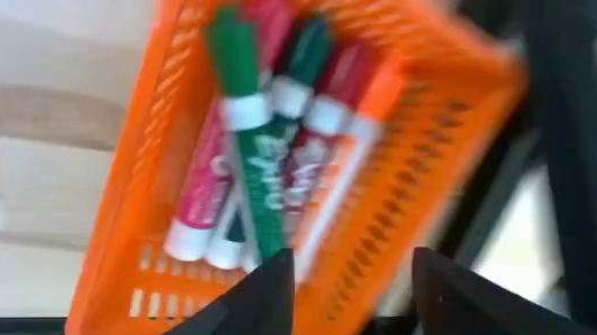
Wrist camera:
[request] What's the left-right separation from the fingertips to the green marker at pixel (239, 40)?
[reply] 3.8cm to the left
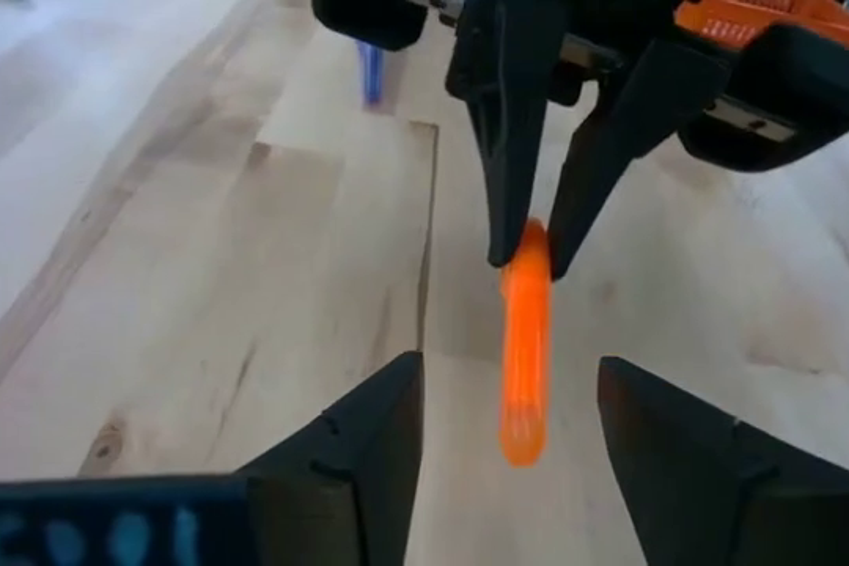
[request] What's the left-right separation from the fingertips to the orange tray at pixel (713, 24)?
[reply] 17.9cm to the right
